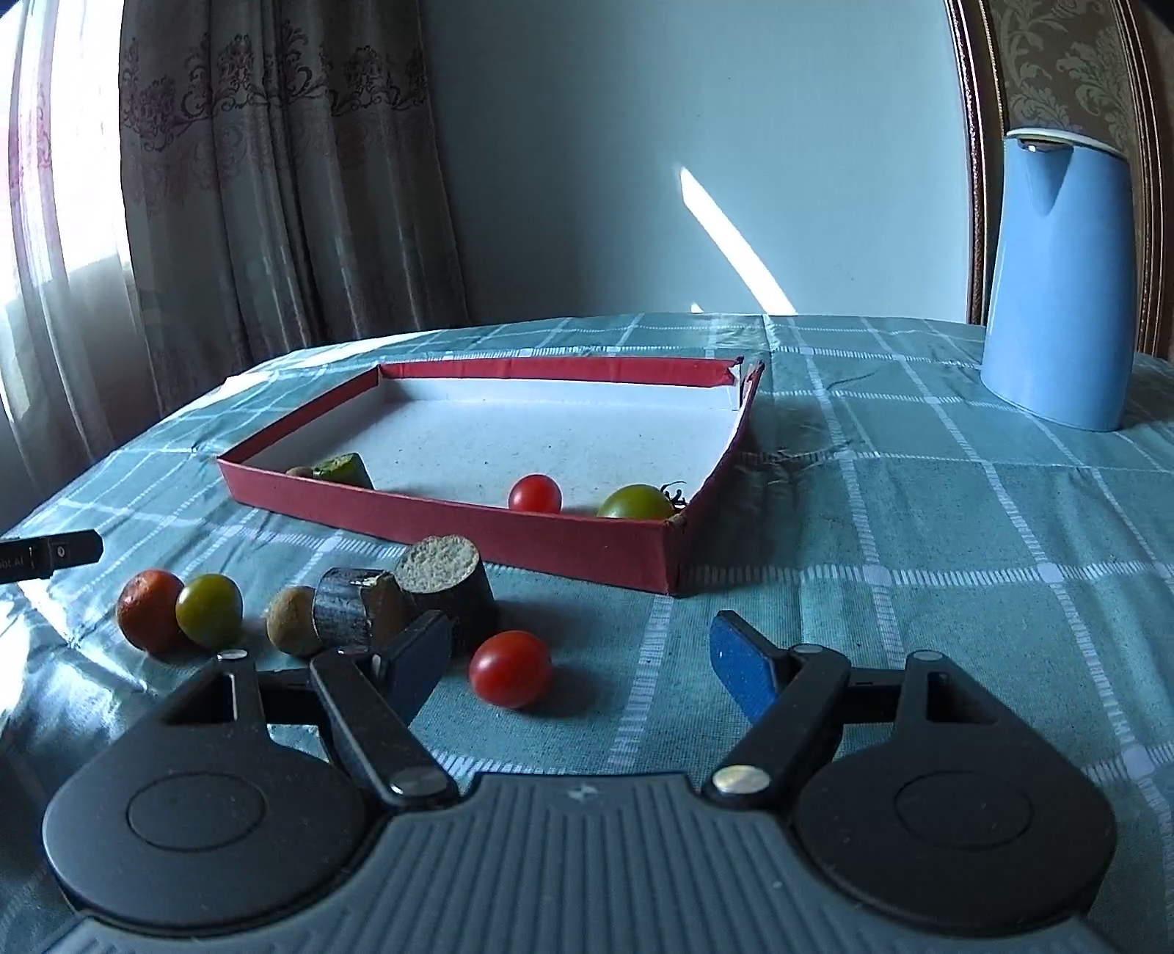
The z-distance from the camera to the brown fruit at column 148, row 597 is 196 millimetres.
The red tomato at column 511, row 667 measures 27 millimetres across.
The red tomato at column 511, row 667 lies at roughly 165 millimetres from the camera.
